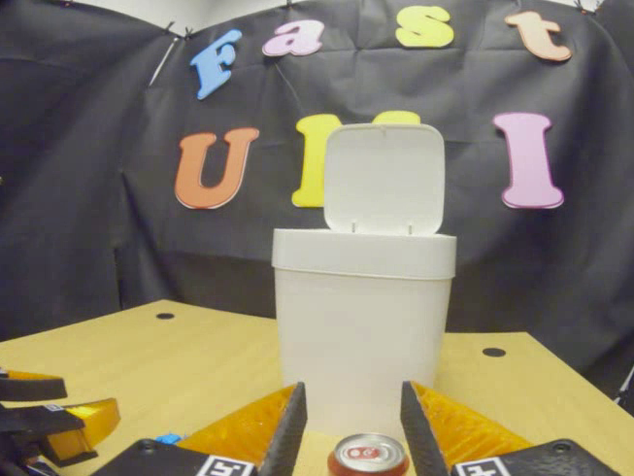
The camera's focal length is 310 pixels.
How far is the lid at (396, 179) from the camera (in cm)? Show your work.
Actual span: about 18.7 cm
Endpoints: (324, 179), (444, 179)
Span in pixels = 444 - 324 = 120 px
Depth = focal length * actual span / span in pixels = 310 * 18.7 / 120 = 48.3 cm
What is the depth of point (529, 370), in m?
0.505
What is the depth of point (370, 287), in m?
0.297
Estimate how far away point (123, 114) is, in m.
0.831
